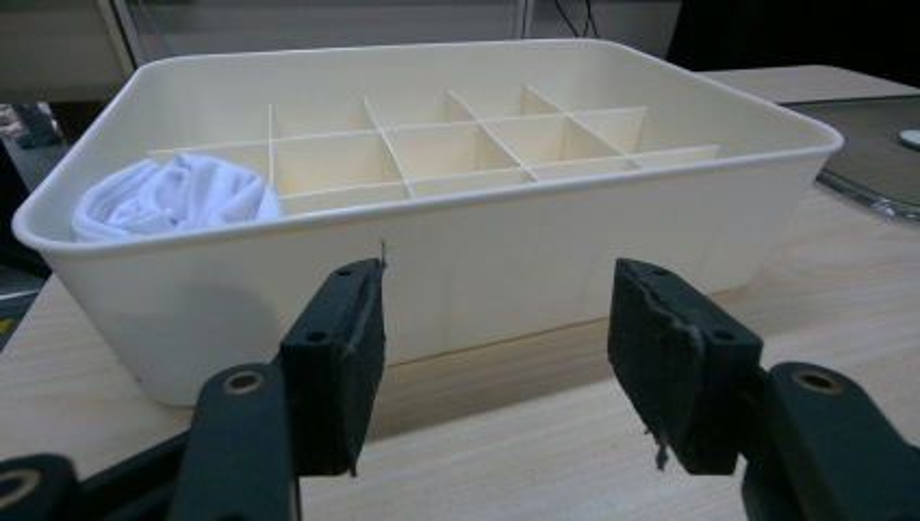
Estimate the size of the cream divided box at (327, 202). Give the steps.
Actual size ≈ 28.0 cm
Endpoints: (46, 259), (784, 110)
Size in pixels = √((784 - 46)² + (259 - 110)²) = 753 px
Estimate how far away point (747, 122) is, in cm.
23.1
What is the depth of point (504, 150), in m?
0.239
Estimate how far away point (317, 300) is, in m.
0.081
